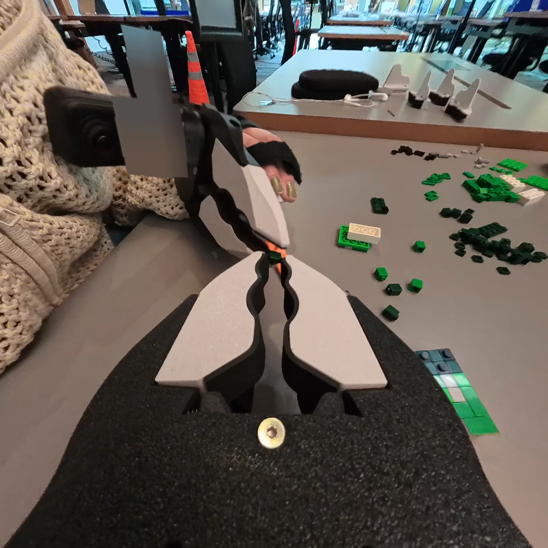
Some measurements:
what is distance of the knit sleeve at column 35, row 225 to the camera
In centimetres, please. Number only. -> 14.8
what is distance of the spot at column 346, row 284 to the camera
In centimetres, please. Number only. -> 21.6
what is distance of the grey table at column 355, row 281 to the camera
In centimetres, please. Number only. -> 22.0
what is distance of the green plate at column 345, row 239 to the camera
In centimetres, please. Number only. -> 25.2
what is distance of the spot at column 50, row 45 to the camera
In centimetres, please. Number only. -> 16.8
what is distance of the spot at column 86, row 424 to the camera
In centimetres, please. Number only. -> 5.4
